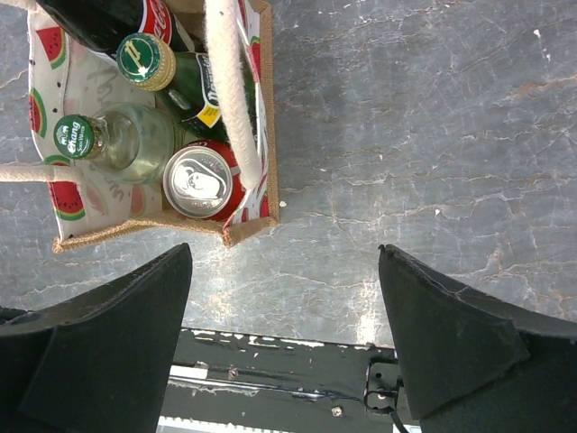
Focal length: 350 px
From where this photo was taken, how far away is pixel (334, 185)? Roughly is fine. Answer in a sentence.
The depth of pixel (334, 185) is 14 inches.
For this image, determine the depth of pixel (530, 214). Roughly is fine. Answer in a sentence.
The depth at pixel (530, 214) is 14 inches.
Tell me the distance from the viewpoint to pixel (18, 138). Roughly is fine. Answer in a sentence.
From the viewpoint of this photo, pixel (18, 138) is 16 inches away.
